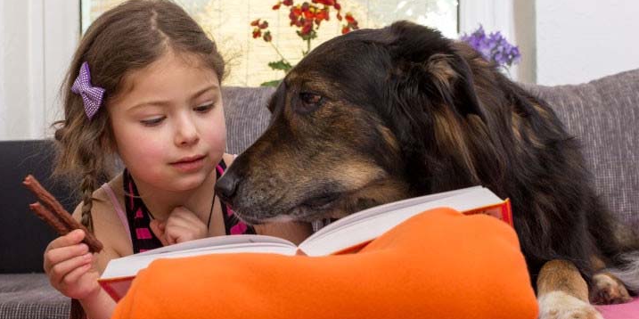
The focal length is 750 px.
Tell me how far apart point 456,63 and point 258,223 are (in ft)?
1.68

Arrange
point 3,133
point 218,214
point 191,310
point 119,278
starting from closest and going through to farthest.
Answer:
point 191,310 < point 119,278 < point 218,214 < point 3,133

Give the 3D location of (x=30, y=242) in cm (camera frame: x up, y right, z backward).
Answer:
(-31, -109, -286)

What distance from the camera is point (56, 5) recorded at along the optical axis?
4.02 metres

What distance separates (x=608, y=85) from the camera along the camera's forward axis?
2.39 meters

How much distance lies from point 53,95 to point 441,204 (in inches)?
130

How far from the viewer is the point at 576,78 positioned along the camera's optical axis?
3428 mm

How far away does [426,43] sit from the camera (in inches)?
59.1

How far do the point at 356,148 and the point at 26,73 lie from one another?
2.79 metres

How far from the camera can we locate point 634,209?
225 centimetres

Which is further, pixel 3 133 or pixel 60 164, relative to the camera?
pixel 3 133

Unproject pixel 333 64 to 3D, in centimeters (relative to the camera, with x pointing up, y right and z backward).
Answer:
(19, 3, -154)

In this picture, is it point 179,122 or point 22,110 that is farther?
point 22,110

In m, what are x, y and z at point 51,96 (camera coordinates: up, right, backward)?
(0.33, -1.39, -3.93)

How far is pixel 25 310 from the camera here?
1.73m

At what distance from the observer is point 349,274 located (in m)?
0.78

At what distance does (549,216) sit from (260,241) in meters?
0.78

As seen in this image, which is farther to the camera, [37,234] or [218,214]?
[37,234]

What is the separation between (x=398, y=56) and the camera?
60.3 inches

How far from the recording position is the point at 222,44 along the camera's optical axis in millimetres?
3736

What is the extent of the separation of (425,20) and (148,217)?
8.45 feet

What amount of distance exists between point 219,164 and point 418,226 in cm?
110

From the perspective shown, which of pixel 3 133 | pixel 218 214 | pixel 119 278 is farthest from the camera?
pixel 3 133
